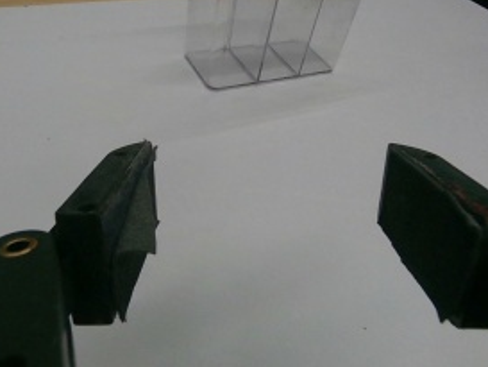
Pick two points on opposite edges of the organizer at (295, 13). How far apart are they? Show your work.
True span: about 13.3 cm
Endpoints: (188, 13), (354, 13)
Apparent span = 354 - 188 = 166 px
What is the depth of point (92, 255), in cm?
7.2
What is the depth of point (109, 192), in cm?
7.7
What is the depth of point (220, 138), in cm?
26.7
